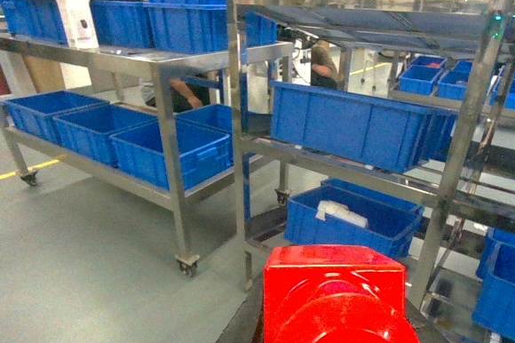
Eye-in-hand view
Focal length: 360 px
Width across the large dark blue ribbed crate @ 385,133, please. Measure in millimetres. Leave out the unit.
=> 173
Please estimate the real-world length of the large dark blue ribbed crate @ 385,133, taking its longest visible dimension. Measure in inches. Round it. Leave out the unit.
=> 20
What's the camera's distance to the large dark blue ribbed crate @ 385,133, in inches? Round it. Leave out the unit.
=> 37
